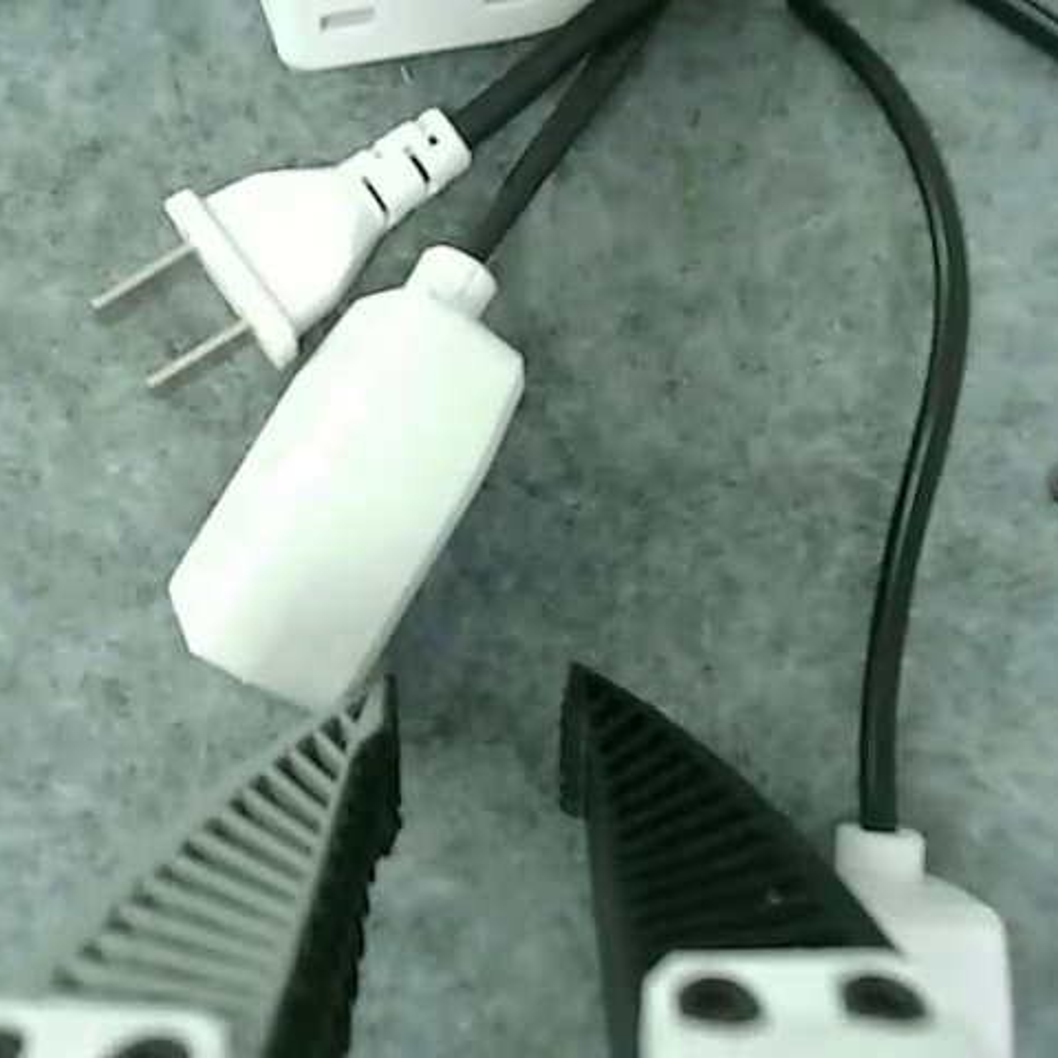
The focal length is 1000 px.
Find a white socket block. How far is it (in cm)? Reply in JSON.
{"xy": [294, 585], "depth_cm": 10.9}
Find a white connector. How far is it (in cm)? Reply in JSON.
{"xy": [283, 241], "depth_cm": 12.0}
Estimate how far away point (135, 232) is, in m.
0.134
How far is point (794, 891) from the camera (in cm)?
8.7
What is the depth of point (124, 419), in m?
0.137
